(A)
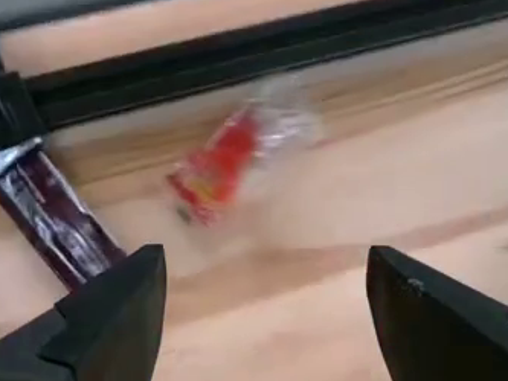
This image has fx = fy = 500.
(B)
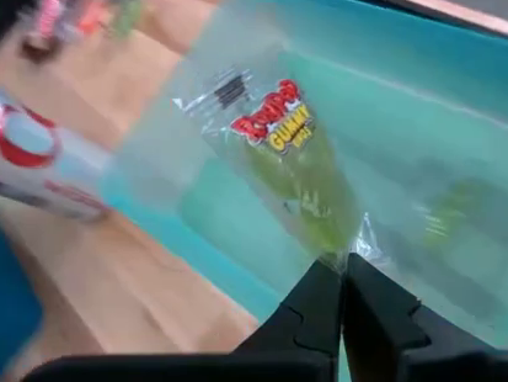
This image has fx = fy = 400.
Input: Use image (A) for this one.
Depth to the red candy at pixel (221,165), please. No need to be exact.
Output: 8 inches
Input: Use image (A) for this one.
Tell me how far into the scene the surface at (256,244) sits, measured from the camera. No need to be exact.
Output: 9 inches
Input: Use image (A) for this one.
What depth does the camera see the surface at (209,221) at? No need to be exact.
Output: 8 inches
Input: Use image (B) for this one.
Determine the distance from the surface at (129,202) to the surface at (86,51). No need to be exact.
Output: 10 inches
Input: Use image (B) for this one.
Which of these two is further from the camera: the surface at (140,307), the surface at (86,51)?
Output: The surface at (86,51)
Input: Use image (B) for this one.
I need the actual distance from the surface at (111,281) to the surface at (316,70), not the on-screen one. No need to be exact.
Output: 9 inches
